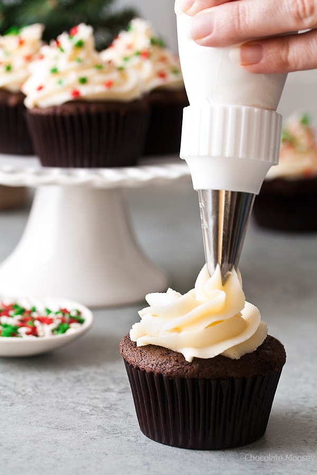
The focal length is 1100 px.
Say the depth of the piping bag. In millimetres, please.
=> It's 449 mm away.
What depth would a depth sensor at the camera report for the paper cupcake wrapper @ <202, 409> (millimetres)?
=> Estimated at 473 mm.
Report the depth value at the cupcake @ <202, 367>. In millimetres, please.
=> Its depth is about 470 mm.
